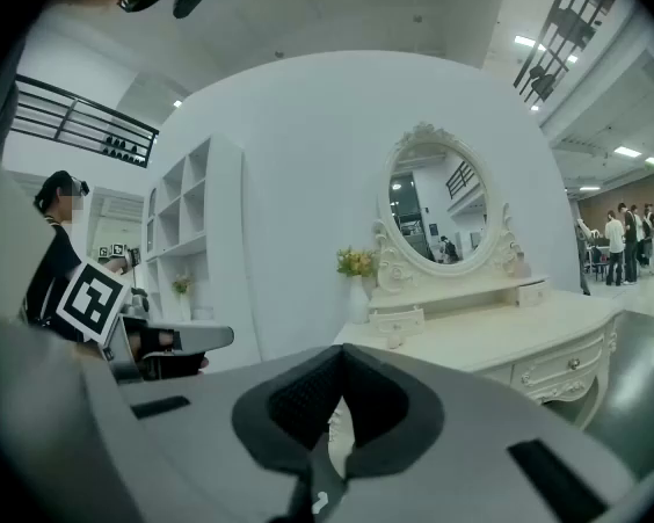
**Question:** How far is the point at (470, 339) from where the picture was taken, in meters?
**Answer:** 0.356

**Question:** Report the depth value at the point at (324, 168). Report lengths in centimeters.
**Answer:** 83.5

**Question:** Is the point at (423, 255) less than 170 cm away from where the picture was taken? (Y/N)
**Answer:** Y

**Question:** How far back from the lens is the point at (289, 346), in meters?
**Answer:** 0.904

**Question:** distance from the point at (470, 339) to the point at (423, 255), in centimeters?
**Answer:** 39.8

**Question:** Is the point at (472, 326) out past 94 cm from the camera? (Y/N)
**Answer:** N

